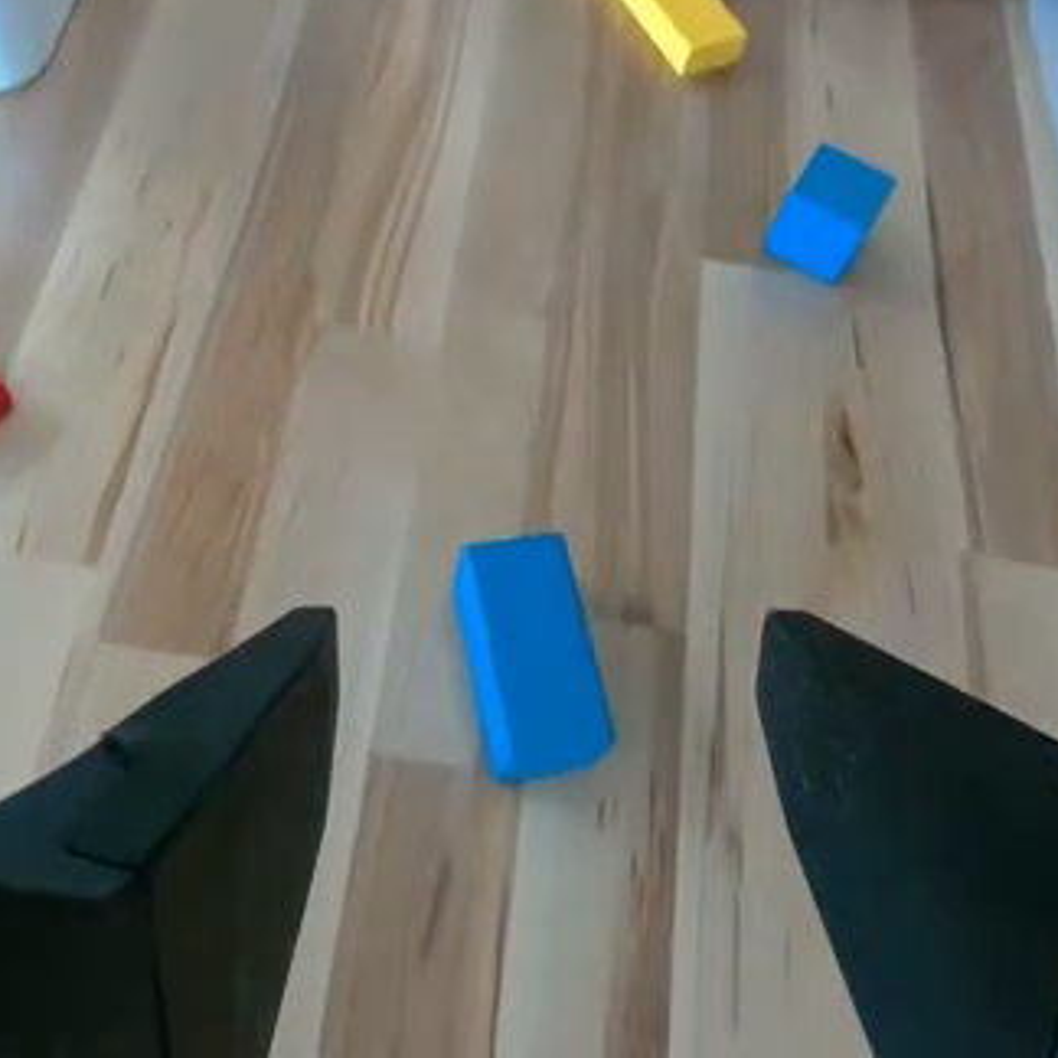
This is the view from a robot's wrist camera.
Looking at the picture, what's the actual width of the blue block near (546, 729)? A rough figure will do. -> 32 millimeters.
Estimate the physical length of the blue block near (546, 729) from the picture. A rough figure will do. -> 63 millimeters.
